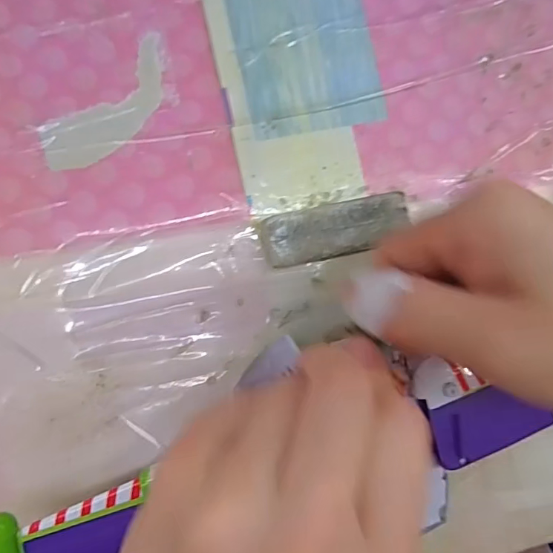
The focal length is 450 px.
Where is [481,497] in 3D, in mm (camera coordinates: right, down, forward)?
(107, 115, 228)

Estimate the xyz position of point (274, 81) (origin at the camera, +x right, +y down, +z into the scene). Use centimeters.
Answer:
(0.0, -9.6, 22.5)

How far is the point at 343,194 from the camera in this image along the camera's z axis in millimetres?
225

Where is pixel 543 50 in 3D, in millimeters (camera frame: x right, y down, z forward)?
(146, -123, 239)

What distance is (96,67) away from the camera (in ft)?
0.713

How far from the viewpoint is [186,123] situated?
220mm

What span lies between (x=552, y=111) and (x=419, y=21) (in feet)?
0.286

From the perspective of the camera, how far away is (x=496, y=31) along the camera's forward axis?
23.7 cm

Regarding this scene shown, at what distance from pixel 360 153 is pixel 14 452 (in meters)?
0.207

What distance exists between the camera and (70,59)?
8.52 inches

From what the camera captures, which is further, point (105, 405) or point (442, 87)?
point (442, 87)

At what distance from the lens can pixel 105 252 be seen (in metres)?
0.209

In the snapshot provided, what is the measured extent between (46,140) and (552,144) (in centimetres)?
25.4

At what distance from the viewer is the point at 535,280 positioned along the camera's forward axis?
0.395 feet

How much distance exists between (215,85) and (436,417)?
0.186 m

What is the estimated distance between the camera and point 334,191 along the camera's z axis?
0.225 m

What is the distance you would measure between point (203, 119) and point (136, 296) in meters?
0.089

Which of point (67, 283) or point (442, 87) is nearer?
point (67, 283)

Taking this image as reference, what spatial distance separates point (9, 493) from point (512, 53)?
1.053ft

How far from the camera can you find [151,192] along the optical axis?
0.216 metres
